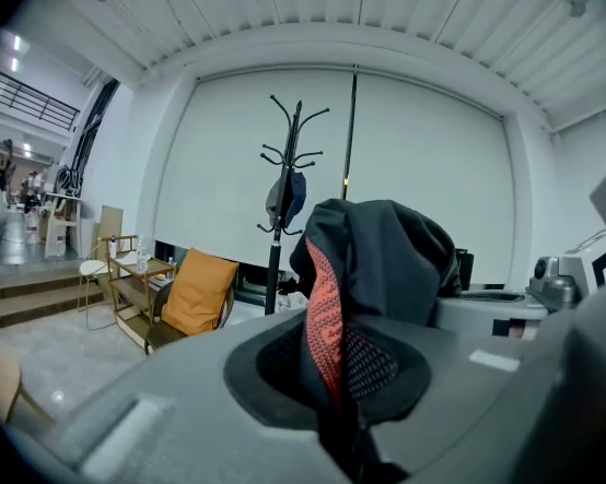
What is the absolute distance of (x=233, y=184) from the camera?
1.219m

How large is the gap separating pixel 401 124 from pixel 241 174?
4.471 feet

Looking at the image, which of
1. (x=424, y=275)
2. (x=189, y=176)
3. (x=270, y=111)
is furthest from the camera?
(x=189, y=176)

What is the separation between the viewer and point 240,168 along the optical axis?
1.207 m

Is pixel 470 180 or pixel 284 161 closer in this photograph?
pixel 284 161

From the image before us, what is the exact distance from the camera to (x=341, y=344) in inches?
3.32

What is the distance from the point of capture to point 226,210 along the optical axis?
1236mm

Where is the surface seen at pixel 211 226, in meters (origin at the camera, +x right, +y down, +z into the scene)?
(-0.741, -0.114, 1.262)

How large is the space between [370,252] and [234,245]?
4.160 feet

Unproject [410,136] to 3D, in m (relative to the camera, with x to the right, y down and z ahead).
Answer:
(0.842, -0.838, 0.983)

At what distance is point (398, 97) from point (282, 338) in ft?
5.811

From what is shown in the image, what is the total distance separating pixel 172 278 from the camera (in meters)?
1.188

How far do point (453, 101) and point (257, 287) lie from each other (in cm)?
271.9

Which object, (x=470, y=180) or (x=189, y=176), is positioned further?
(x=189, y=176)

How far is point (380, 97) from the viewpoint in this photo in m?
0.997

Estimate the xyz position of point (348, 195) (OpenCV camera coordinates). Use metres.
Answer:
(0.314, -0.328, 1.086)

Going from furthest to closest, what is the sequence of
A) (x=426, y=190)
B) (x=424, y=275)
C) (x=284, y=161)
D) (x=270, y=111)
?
(x=270, y=111) → (x=426, y=190) → (x=284, y=161) → (x=424, y=275)

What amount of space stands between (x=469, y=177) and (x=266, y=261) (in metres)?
1.806

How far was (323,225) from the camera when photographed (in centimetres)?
10.4

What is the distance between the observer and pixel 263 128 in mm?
1164

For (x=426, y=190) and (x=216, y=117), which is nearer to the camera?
(x=426, y=190)

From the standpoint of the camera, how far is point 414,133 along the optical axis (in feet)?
3.206

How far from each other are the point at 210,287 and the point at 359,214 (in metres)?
1.055
